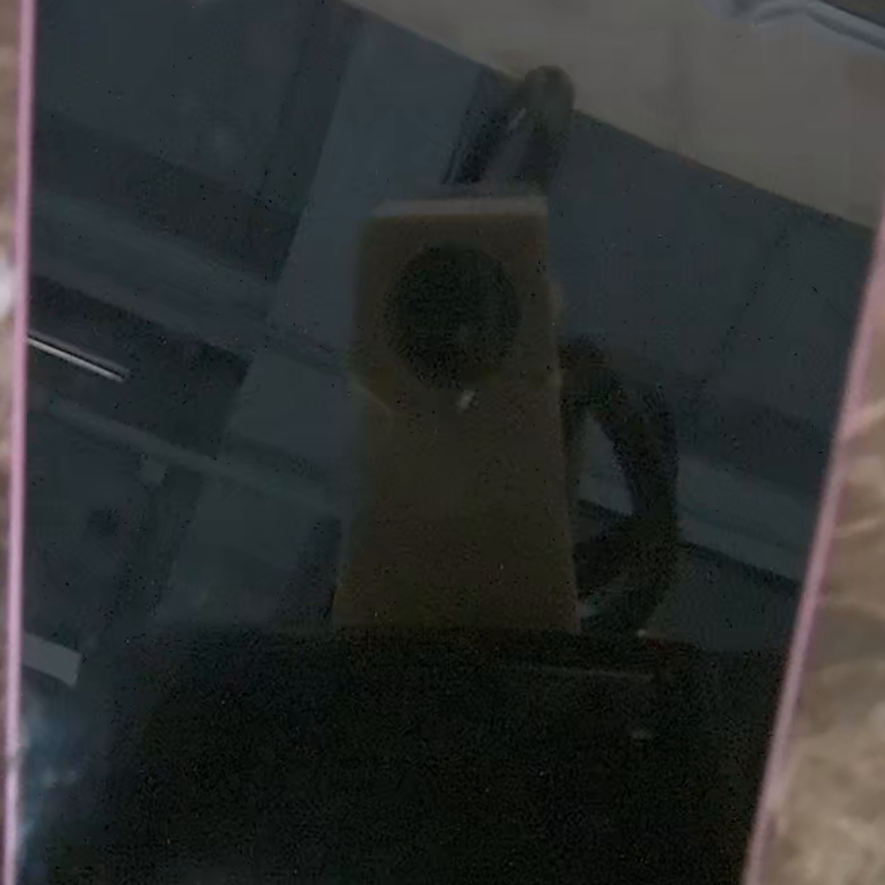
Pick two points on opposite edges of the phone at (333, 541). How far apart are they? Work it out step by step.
Actual size ≈ 7.8 cm
Edges: (15, 528), (817, 563)
Size in pixels = sqrt((817 - 15)^2 + (563 - 528)^2) = 803 px
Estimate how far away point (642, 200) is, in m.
0.082
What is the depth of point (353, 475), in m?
0.087
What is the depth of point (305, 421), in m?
0.087
